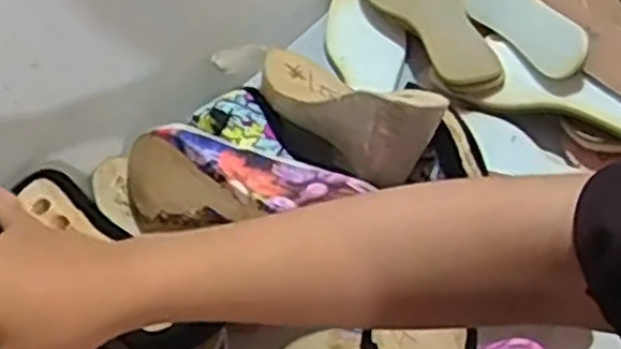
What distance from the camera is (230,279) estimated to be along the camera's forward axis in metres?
0.366

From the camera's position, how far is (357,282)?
0.364 meters

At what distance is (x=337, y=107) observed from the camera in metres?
0.673

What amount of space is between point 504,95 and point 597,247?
41.7 centimetres

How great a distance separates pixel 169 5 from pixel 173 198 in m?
0.177

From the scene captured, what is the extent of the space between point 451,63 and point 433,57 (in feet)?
0.070

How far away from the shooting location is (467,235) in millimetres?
363

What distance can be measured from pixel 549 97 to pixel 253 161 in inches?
10.80

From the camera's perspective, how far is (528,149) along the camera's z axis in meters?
0.717

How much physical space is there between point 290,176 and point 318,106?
8.9cm

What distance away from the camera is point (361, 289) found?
0.366m

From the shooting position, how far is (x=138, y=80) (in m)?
0.739

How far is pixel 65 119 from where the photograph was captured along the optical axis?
69.8cm

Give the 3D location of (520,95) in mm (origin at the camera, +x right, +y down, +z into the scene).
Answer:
(193, -73, 716)

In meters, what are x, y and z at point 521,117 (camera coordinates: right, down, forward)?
(0.195, -0.053, 0.722)

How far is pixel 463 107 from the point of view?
734mm

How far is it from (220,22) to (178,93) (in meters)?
0.082

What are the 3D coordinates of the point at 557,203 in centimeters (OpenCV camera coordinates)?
(11.4, 1.3, 36.1)
